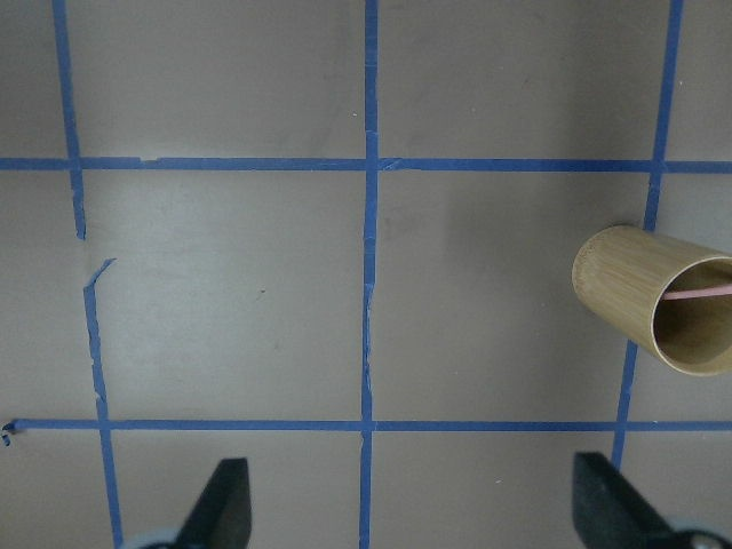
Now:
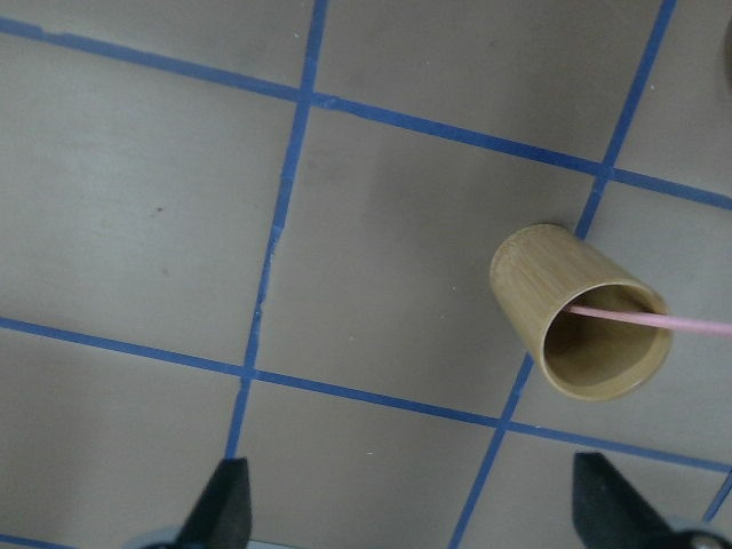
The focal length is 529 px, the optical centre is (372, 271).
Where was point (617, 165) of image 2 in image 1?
[666, 158]
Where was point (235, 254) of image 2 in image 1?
[335, 317]
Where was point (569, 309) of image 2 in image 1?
[664, 296]
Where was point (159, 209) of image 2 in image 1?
[262, 292]
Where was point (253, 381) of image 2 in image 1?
[373, 433]
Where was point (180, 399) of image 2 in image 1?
[308, 465]
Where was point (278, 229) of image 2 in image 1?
[370, 286]
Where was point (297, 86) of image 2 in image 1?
[364, 157]
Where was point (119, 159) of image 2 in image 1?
[222, 255]
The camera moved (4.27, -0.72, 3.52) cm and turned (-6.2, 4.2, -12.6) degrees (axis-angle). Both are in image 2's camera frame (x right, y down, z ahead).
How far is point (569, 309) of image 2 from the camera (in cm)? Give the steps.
In image 1: (664, 296)
Lens distortion: small
With the camera's turn undone = (664, 296) rotated by (6.2, -4.2, 12.6) degrees = (608, 296)
Parallax in x = 608 - 569 = 39 px
Pixels from centre = 608 - 372 = 236 px
Depth = (focal length × move right - pixels from centre × move ahead) / parallax = (529 × 4.27 - 236 × 3.52) / 39 = (2258.83 - 830.72) / 39 = 1428.11 / 39 = 36.6 cm
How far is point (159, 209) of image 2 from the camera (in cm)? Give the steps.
In image 1: (262, 292)
Lens distortion: small
With the camera's turn undone = (262, 292) rotated by (6.2, -4.2, 12.6) degrees = (225, 206)
Parallax in x = 225 - 159 = 66 px
Pixels from centre = 225 - 372 = -147 px
Depth = (focal length × move right - pixels from centre × move ahead) / parallax = (529 × 4.27 - (-147) × 3.52) / 66 = (2258.83 - (-517.44)) / 66 = 2776.27 / 66 = 42.1 cm
